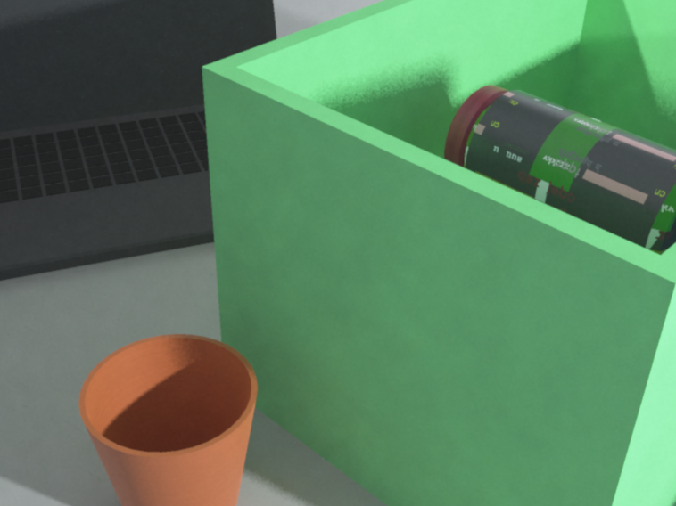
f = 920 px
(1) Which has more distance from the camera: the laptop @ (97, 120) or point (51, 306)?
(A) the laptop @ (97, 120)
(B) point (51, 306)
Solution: A
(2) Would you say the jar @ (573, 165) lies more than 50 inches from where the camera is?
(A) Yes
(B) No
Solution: B
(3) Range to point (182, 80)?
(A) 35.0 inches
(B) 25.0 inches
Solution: A
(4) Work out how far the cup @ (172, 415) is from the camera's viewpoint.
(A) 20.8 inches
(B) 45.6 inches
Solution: A
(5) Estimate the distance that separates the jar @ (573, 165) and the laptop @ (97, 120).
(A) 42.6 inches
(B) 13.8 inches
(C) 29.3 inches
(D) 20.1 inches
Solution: D
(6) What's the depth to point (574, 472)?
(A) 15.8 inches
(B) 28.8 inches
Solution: A
